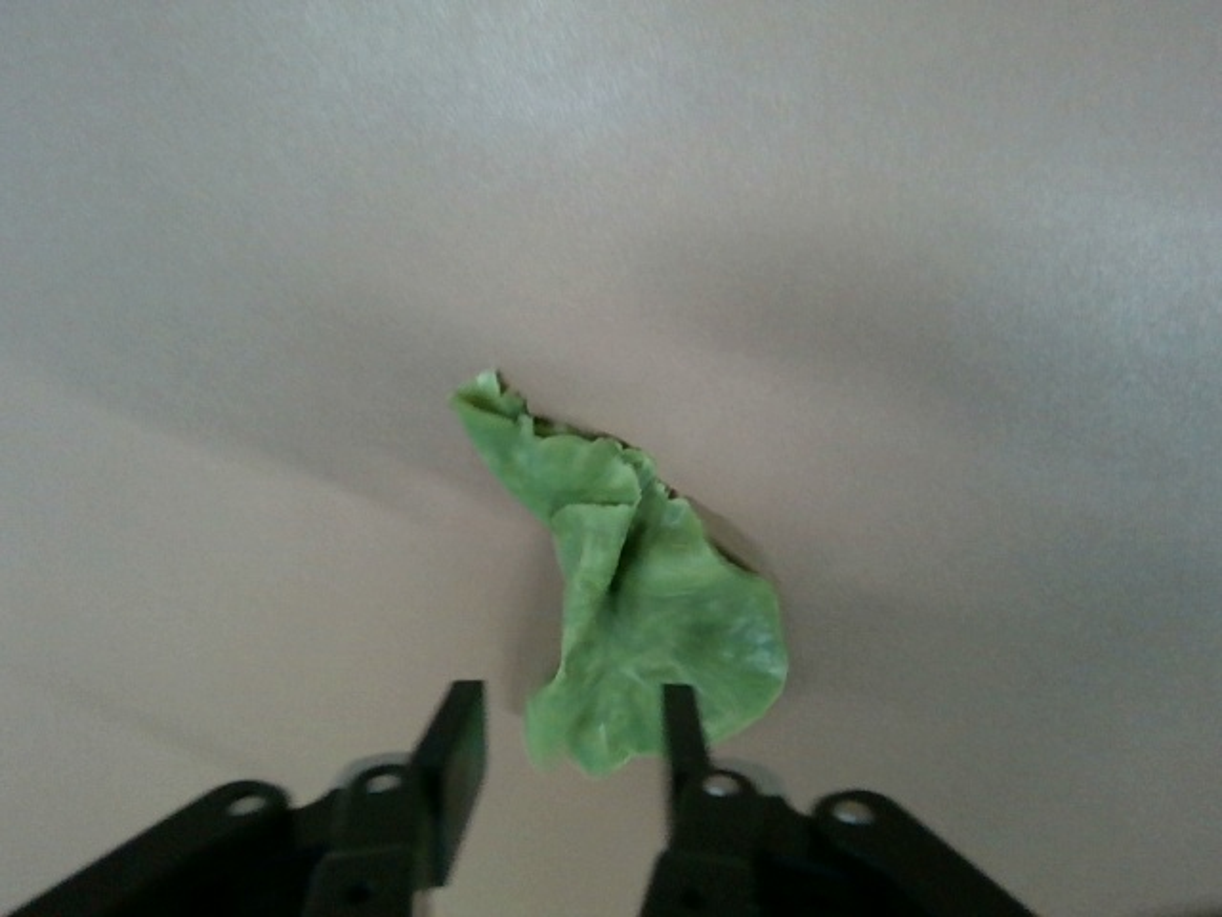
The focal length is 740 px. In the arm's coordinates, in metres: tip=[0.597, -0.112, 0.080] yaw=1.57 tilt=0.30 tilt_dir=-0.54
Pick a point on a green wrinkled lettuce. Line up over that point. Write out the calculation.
Green wrinkled lettuce: at (659, 610)
Going straight down, the gripper lands at: (622, 580)
Gap right in the image ~ 0.012 m
Gap up in the image ~ -0.010 m
Image right, in the arm's axes = (cos(yaw), sin(yaw)) = (cos(1.57), sin(1.57)) = (0.001, 1.000)
Image up, in the arm's axes = (-sin(yaw), cos(yaw)) = (-1.000, 0.001)
Move = gap right * image right + gap up * image up = 0.012 * (0.001, 1.000) + (-0.010) * (-1.000, 0.001) = (0.010, 0.012) m
Target = tip + move = (0.597, -0.112) + (0.010, 0.012) = (0.607, -0.100) m
Length of the move = sqrt(0.010**2 + 0.012**2) = 0.016 m
Lined up before moving (within 0.02 m)? 0.016 < 0.02, so yes
